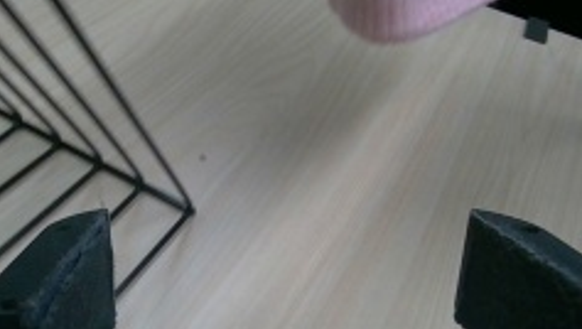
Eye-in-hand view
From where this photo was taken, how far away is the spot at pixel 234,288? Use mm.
Around 269 mm.
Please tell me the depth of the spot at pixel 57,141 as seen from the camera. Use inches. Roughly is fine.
That's 13 in.
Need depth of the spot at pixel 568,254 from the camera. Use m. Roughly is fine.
About 0.08 m from the camera.
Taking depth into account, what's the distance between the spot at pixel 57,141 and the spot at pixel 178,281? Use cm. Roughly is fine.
Roughly 13 cm in a straight line.
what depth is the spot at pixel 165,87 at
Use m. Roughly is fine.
About 0.38 m.
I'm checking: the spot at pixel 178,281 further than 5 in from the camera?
yes
